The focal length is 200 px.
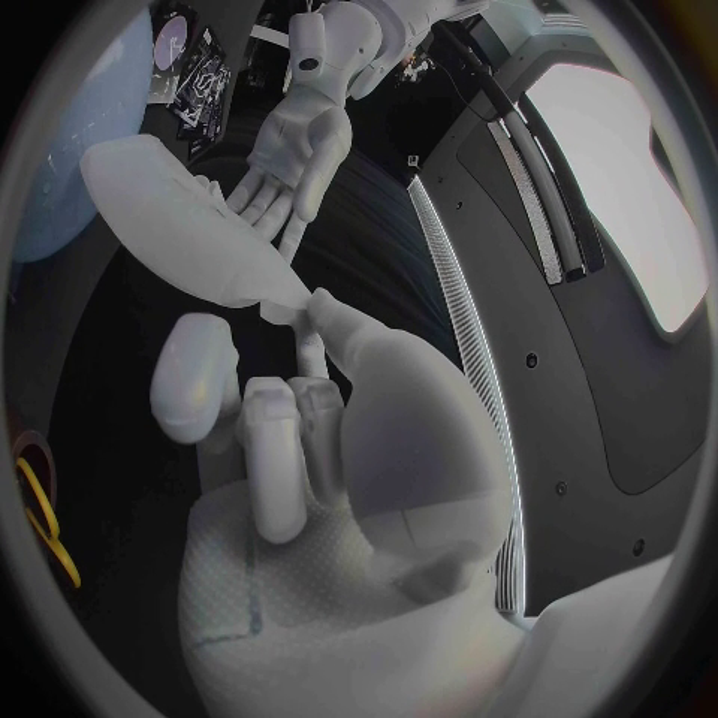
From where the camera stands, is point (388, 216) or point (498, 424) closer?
point (498, 424)

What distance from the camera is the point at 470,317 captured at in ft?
4.523

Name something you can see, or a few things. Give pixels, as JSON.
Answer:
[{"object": "mask", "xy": [180, 225]}]

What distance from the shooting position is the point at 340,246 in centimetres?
97.8

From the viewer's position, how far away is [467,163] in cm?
157.7

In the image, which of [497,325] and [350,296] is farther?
[497,325]

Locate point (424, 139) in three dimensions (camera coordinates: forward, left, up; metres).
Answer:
(1.995, -0.956, 2.361)

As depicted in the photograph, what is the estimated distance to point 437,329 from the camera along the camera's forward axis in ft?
4.107

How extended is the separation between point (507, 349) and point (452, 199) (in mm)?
1440

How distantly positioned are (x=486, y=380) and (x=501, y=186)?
4.613 ft

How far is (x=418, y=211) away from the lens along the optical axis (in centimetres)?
210.3

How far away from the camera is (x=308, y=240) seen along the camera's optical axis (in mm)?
864

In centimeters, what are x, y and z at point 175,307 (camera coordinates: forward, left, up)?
(48.6, 56.7, 13.2)

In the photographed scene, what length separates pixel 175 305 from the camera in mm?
487

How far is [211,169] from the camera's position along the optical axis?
0.750 metres

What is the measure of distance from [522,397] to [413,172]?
2722mm

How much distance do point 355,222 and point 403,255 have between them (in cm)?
41.5

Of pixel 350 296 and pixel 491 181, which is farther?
pixel 491 181
